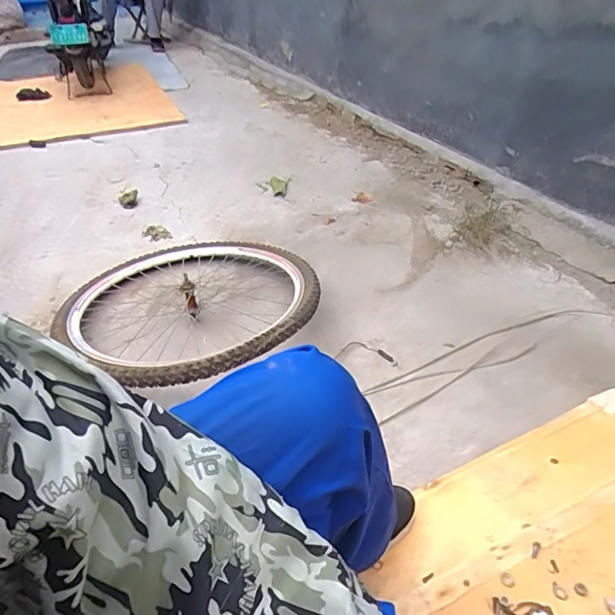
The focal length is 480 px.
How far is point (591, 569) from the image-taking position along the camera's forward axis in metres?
0.74

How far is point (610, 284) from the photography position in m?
1.33

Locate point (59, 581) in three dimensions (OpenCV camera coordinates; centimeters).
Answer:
(-14.3, 15.9, 27.9)

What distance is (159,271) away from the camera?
134.1cm

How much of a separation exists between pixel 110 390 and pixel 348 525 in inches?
10.21

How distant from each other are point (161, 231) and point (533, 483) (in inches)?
49.74

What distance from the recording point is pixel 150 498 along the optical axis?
30.3cm

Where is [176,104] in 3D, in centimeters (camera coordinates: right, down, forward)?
(-72.1, -111.8, 266.3)

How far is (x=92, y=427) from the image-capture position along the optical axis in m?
0.30

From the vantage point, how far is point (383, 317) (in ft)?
4.14

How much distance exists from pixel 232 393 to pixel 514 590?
2.004 ft

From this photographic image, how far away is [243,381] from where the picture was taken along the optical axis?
39.4cm

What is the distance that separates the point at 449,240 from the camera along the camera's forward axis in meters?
1.49

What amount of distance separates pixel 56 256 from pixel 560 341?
143.9 centimetres

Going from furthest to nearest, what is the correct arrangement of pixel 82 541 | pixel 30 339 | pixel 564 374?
pixel 564 374 → pixel 30 339 → pixel 82 541

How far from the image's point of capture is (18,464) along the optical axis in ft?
0.86

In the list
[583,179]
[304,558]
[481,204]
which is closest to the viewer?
[304,558]

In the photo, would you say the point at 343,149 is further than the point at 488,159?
Yes

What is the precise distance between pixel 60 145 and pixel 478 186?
1.82 m

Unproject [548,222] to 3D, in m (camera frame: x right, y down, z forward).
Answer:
(0.737, -0.261, 1.481)

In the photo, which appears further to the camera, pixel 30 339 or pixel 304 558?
pixel 304 558

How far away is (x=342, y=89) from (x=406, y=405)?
1806mm

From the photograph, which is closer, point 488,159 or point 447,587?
point 447,587
